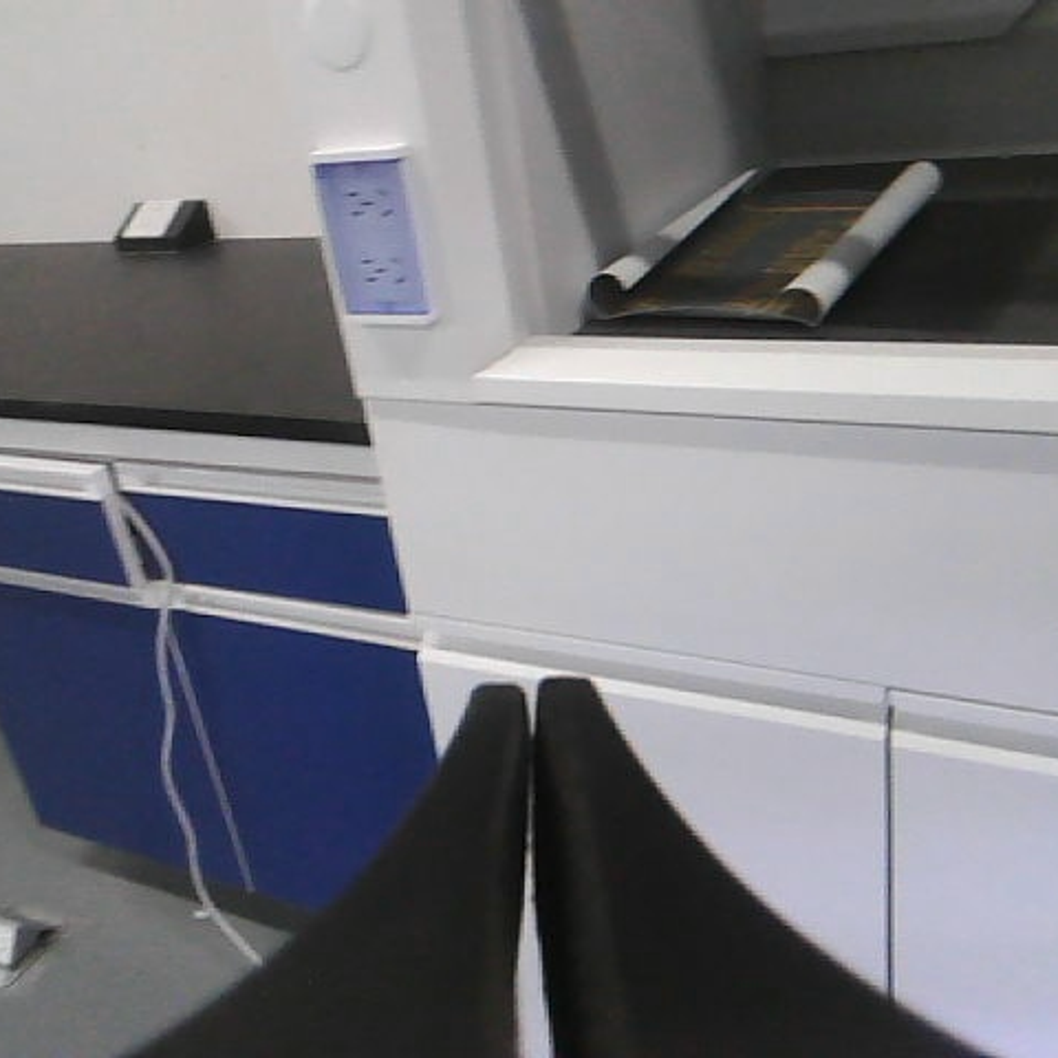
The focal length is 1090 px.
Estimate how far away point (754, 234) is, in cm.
101.6
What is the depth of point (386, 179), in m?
0.680
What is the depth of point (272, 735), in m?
1.237
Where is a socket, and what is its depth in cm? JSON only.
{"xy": [362, 188], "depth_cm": 69.0}
